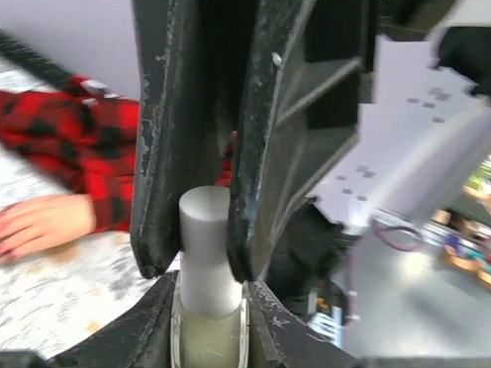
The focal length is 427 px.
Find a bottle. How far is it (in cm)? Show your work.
Pixel: (209, 367)
Opposite edges: (173, 303), (246, 303)
Span in pixels = 246 - 173 = 73 px
Actual span ≈ 1.9 cm
Depth = focal length * actual span / span in pixels = 427 * 1.9 / 73 = 11.1 cm
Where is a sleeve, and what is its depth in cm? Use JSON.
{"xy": [23, 121], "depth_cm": 61.4}
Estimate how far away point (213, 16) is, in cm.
10.8
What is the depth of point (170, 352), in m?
0.109
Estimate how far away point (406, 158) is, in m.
0.455
